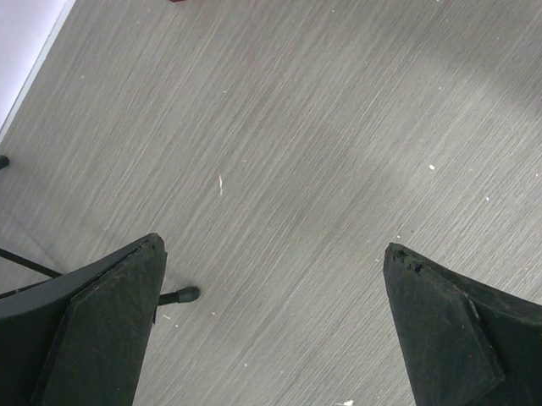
the spot at (485,30) or the spot at (15,244) farther away:
The spot at (15,244).
the spot at (91,123) distance from viewpoint:
50.6 centimetres.
the spot at (492,85) vs the spot at (117,52) farther:
The spot at (117,52).
depth reading for the spot at (501,59):
35.4 centimetres.
